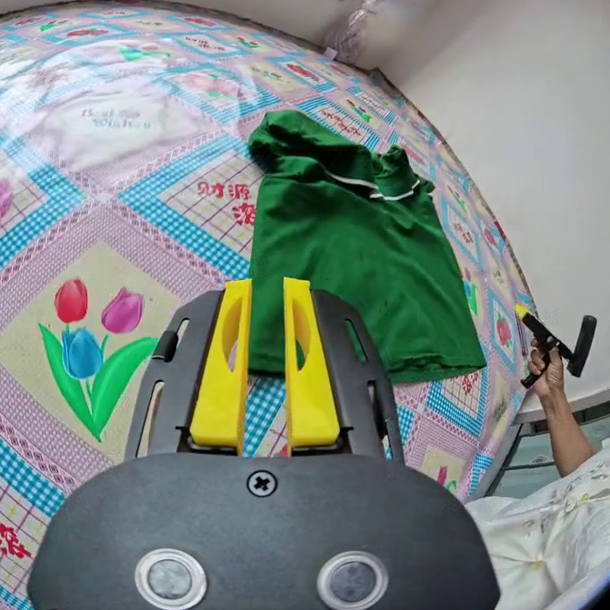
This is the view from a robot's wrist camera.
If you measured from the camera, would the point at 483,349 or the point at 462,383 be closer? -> point at 462,383
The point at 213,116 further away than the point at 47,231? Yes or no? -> yes
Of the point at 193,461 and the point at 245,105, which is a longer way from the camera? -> point at 245,105
